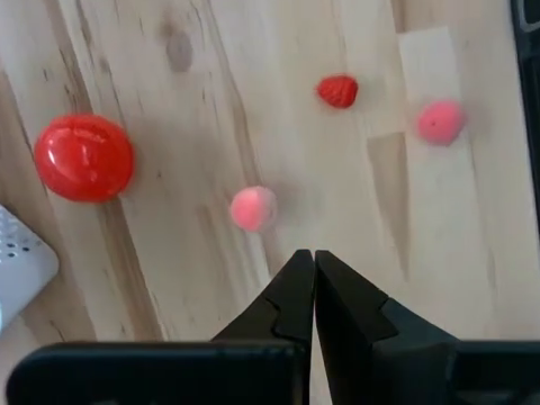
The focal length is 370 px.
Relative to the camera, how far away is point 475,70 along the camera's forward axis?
0.272m

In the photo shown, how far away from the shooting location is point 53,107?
9.61 inches

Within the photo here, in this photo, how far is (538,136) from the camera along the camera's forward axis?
28.4cm

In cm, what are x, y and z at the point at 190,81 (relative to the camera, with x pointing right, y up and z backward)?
(-5.4, 8.2, -25.1)

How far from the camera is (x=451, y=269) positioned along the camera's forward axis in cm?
29.0

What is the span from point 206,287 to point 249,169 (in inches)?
3.63

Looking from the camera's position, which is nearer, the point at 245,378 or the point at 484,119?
the point at 245,378

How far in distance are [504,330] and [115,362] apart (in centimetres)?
35.8

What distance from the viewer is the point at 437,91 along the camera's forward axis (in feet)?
0.889

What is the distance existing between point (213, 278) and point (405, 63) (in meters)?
0.213

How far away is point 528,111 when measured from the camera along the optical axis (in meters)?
0.281

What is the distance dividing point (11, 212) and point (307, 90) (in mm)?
218

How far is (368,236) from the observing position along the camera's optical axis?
279 mm

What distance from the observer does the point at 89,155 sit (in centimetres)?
21.5

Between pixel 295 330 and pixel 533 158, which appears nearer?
pixel 295 330

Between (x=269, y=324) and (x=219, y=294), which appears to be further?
(x=219, y=294)

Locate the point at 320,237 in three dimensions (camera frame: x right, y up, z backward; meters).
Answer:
(0.038, -0.027, -0.275)

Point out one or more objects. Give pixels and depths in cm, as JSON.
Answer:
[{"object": "small pink ball", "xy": [252, 208], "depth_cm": 24.0}]
